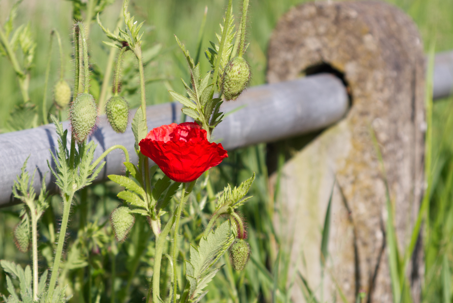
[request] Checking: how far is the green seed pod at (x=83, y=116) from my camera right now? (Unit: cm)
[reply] Looks like 30.6 cm.
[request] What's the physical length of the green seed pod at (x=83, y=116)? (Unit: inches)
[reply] Looks like 1.0 in.
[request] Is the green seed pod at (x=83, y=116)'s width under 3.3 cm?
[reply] yes
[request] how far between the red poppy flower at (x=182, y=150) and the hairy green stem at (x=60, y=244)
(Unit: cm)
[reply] Around 8.7 cm, point to point.
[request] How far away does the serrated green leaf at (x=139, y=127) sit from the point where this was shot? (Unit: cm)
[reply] Close to 32.5 cm.
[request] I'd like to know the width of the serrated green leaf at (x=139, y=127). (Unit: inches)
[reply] Best guess: 0.3 in.
